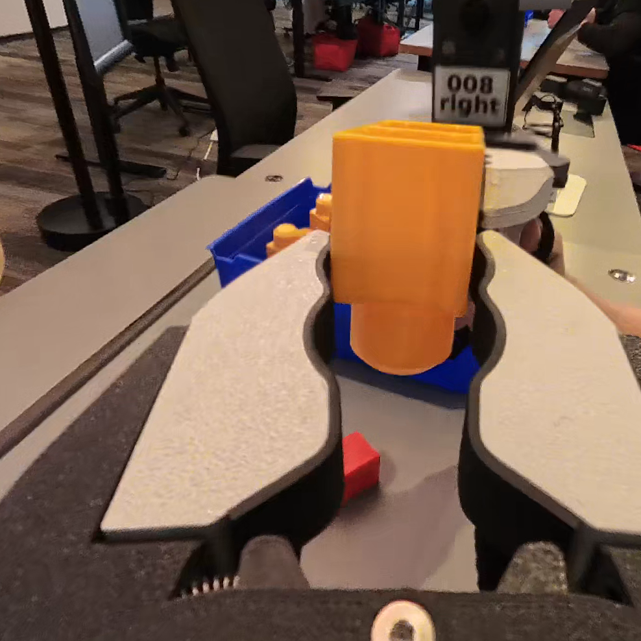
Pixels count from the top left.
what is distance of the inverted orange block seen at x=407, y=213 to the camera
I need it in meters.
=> 0.110
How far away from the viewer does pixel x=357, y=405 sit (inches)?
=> 19.8
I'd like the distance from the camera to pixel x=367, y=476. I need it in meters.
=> 0.422
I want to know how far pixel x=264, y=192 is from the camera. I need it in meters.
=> 0.876
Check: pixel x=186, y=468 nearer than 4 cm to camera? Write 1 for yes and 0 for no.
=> 0
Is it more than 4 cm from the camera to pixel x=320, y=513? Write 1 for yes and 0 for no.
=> 1
